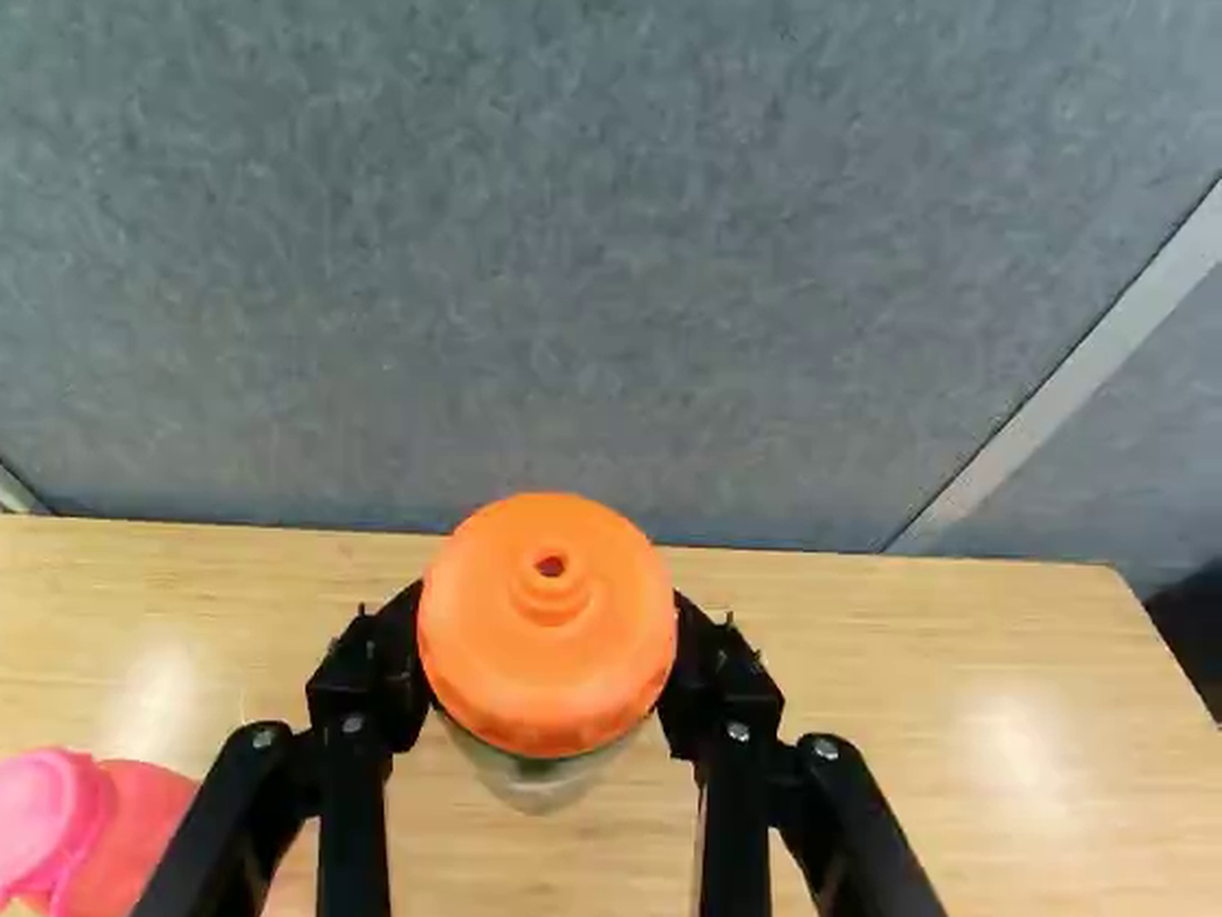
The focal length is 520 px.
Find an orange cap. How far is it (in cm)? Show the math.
Location: (546, 612)
Edges: (546, 494), (546, 756)
Size in pixels = 756 - 494 = 262 px
Actual size ≈ 6.6 cm
Depth = focal length · actual size / size in pixels = 520 · 6.6 / 262 = 13.1 cm
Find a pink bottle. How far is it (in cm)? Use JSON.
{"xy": [55, 830], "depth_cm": 18.3}
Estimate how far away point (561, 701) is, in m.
0.119
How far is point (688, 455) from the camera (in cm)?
42.1
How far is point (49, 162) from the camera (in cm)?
26.1
